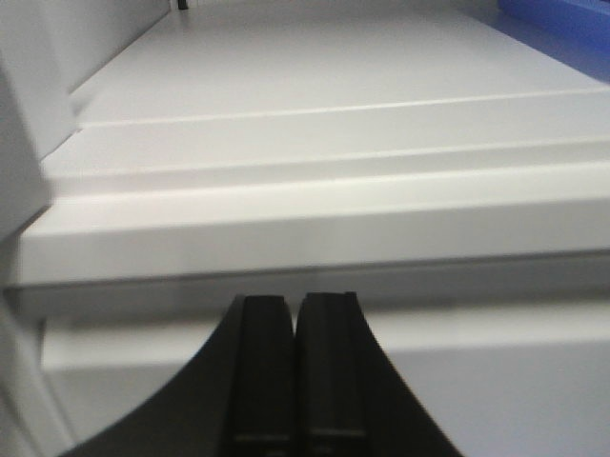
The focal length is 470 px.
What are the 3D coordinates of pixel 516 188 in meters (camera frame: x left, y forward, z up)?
(-0.079, 0.168, 0.007)

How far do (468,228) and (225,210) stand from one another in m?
0.086

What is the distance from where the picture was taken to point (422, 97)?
24.1cm

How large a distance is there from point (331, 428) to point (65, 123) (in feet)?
0.634

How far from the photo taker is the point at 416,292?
180 mm

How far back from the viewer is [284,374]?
8.3cm

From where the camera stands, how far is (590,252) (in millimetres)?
174

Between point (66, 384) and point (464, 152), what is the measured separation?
0.615 feet

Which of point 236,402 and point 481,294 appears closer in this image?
point 236,402

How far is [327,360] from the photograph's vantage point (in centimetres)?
8.6

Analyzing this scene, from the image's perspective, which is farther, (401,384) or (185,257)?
(185,257)

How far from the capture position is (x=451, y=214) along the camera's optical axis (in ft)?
0.534

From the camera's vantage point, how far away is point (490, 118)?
0.679 feet

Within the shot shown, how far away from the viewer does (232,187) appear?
18.2 cm

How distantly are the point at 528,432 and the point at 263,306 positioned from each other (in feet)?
0.549

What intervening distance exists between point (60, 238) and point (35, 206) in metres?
0.017

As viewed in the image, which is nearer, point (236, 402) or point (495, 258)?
point (236, 402)

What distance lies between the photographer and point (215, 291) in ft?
0.584

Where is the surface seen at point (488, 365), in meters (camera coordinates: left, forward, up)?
(-0.079, 0.192, -0.064)

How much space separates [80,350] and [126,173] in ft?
0.257

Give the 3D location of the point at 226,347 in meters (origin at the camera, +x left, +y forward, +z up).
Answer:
(0.013, 0.089, -0.026)
